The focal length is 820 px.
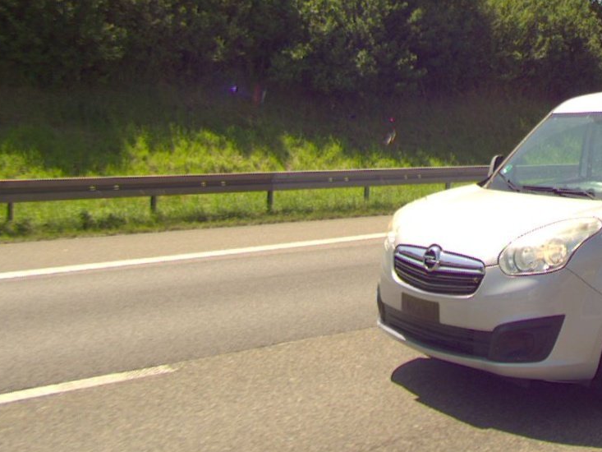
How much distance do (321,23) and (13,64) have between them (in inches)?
278

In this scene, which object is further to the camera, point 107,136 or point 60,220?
point 107,136

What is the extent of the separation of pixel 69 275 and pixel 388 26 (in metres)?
15.8

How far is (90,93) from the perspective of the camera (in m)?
18.5

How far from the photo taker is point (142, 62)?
19681mm

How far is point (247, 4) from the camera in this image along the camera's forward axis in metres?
20.1

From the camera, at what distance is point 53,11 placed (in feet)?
57.1

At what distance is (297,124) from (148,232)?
28.4 ft

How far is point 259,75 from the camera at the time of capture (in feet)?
69.5

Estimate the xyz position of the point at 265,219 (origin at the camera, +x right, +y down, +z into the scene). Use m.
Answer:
(-0.52, -0.11, 13.32)

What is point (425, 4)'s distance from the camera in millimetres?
22891

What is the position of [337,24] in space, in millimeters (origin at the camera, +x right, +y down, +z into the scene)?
(980, -5141, 21472)

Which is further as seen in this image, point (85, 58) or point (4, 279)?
point (85, 58)

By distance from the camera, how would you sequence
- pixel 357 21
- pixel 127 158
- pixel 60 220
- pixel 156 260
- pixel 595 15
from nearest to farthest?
1. pixel 156 260
2. pixel 60 220
3. pixel 127 158
4. pixel 357 21
5. pixel 595 15

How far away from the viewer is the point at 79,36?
18.4 m

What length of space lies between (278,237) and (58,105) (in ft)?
27.4

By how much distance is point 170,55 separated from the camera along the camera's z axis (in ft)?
64.5

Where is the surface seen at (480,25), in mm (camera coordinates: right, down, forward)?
(5432, -5837, 23972)

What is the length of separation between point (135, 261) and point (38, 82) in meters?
9.96

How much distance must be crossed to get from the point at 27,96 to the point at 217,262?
1004cm

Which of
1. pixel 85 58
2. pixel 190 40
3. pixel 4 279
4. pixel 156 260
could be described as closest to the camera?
pixel 4 279

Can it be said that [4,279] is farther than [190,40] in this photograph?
No

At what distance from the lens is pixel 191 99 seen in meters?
19.6
